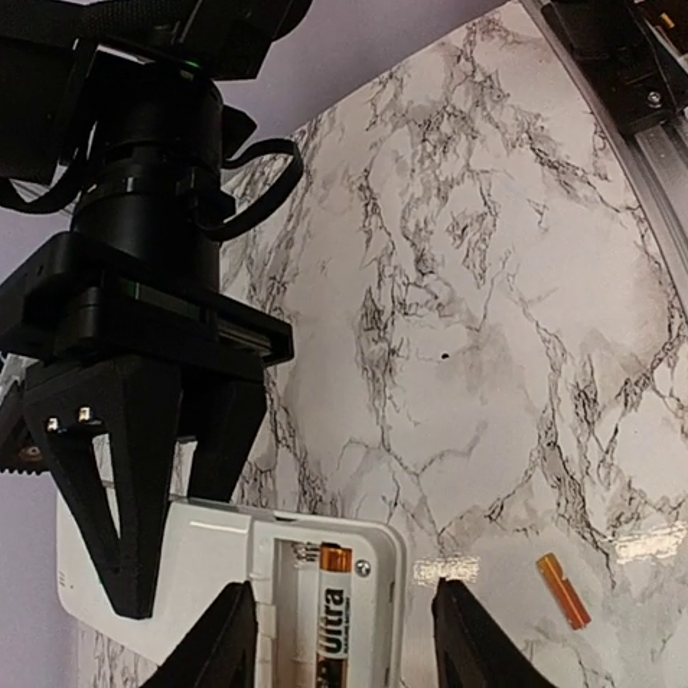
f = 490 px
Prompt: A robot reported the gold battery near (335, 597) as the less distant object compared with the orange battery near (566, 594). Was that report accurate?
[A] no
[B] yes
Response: B

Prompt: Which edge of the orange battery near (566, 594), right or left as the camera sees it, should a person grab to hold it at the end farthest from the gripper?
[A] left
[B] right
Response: B

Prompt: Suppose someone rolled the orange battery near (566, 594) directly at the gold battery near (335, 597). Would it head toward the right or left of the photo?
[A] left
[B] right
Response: A

